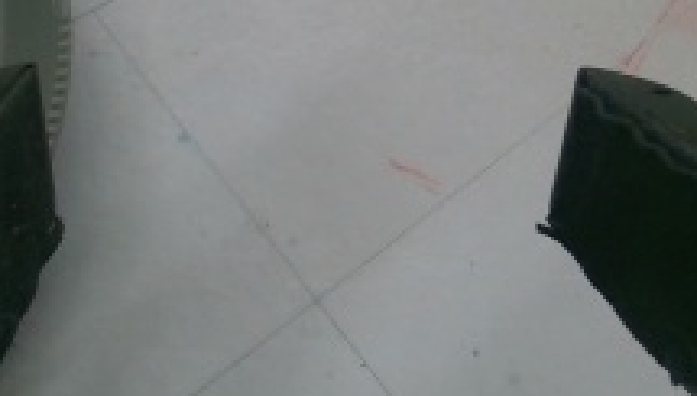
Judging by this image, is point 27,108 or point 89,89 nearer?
point 27,108

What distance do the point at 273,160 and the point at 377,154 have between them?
0.026m

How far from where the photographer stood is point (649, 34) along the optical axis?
21.4 centimetres

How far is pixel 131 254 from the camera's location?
15.2cm

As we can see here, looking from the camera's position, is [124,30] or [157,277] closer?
[157,277]

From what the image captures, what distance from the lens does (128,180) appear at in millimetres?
158

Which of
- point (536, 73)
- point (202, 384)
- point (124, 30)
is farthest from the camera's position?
point (536, 73)

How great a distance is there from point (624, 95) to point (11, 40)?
0.136m

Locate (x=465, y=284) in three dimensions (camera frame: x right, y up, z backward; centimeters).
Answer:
(2.7, -2.0, -17.0)

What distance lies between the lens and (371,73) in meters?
0.186

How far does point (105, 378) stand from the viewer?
141 millimetres

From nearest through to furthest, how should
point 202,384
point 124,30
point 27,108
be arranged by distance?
1. point 27,108
2. point 202,384
3. point 124,30

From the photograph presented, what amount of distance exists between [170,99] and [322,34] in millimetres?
45

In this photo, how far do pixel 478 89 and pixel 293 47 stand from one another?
0.050 m

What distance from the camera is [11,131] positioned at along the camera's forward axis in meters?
0.089

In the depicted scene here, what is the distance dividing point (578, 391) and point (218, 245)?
0.088 metres

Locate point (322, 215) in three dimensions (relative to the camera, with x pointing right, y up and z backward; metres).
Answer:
(-0.007, -0.004, -0.167)

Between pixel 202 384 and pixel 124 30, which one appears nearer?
pixel 202 384

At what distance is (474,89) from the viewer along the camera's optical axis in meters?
0.192

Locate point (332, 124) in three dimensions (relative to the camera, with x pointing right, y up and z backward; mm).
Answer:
(-5, 18, -177)

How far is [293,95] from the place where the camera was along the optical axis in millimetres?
178

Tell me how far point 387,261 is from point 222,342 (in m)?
0.043

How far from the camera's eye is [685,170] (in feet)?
0.286
